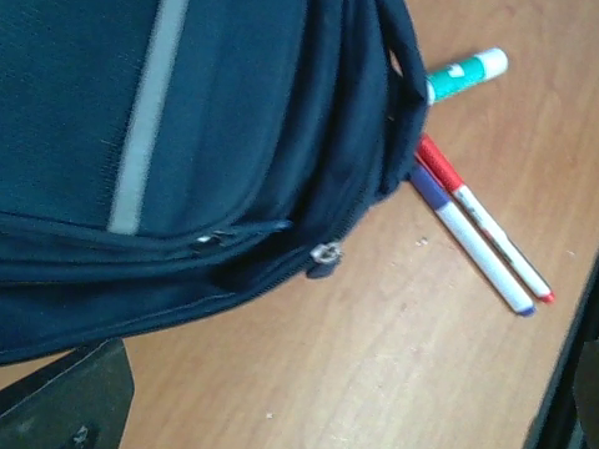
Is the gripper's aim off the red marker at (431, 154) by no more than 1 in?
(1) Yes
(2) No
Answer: 2
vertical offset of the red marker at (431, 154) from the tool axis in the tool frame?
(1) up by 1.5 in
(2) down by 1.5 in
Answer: 2
